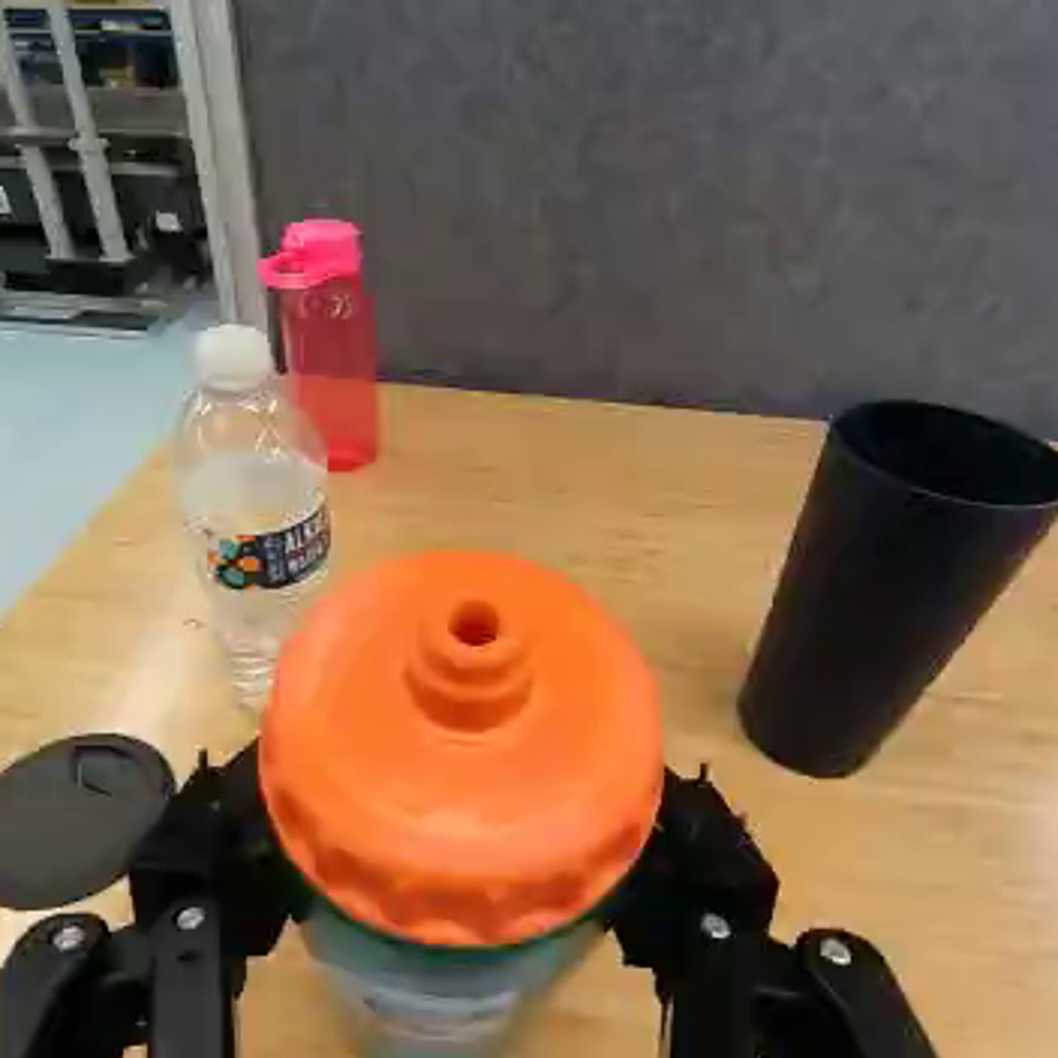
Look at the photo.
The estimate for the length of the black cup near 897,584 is 179 millimeters.
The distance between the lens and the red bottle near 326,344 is 504 millimeters.
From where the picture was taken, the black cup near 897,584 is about 275 millimeters away.
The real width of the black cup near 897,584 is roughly 81 millimeters.
